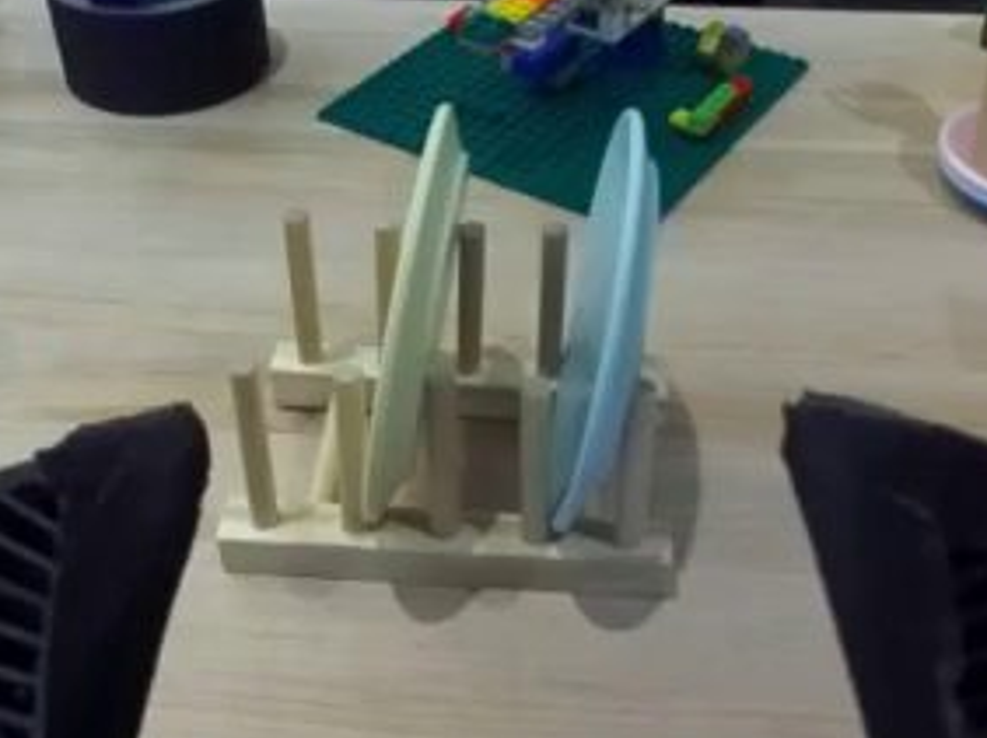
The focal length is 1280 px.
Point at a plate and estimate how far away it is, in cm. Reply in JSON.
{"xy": [600, 369], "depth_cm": 29.1}
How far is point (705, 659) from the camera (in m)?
0.341
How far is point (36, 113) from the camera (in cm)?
55.9
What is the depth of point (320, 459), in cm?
38.8
